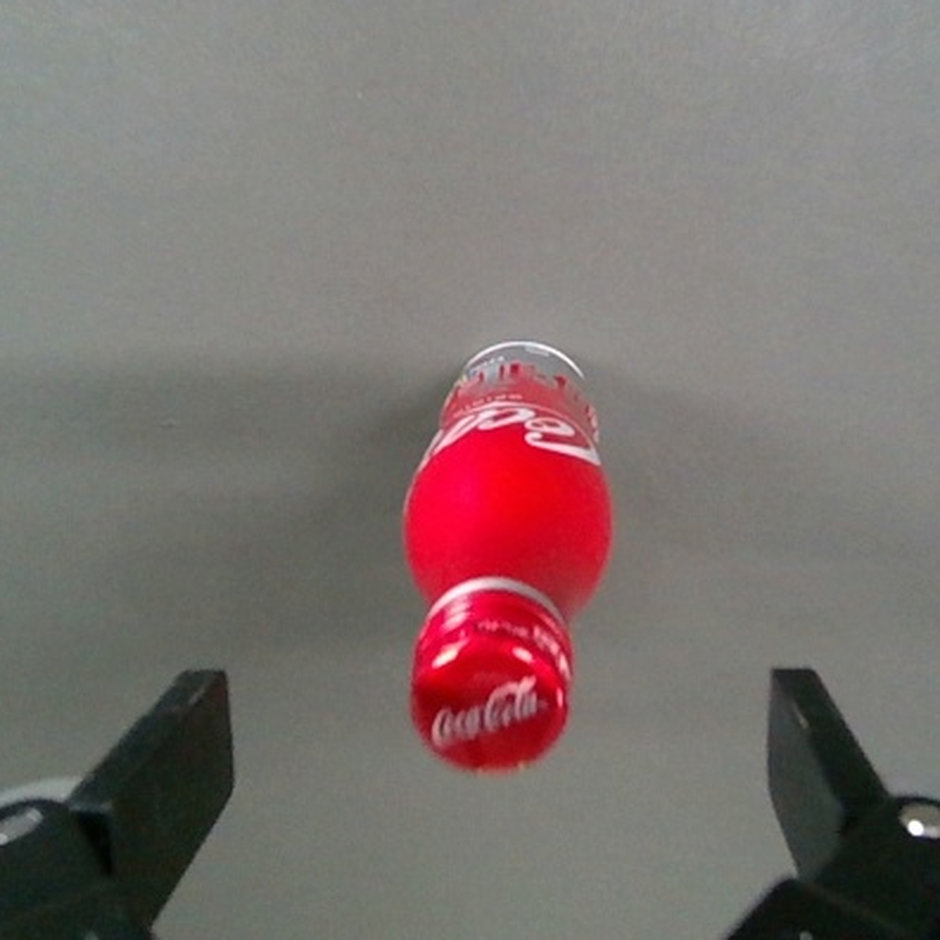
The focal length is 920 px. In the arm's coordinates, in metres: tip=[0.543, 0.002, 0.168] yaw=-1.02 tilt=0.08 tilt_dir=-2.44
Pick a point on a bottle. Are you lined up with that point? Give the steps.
Bottle: pixel (506, 502)
Spot straight below the gripper: (489, 685)
Offset right in the picture ≈ 0.002 m
Offset up in the picture ≈ 0.023 m
Picture right, in the arm's axes = (cos(yaw), sin(yaw)) = (cos(-1.02), sin(-1.02)) = (0.523, -0.852)
Picture up, in the arm's axes = (-sin(yaw), cos(yaw)) = (0.852, 0.523)
Move = offset right * picture right + offset up * picture up = 0.002 * (0.523, -0.852) + 0.023 * (0.852, 0.523) = (0.021, 0.010) m
Target = tip + move = (0.543, 0.002) + (0.021, 0.010) = (0.564, 0.012) m
Length of the move = sqrt(0.021^2 + 0.010^2) = 0.023 m
Lined up (within 0.02 m)? 0.023 >= 0.02, so no
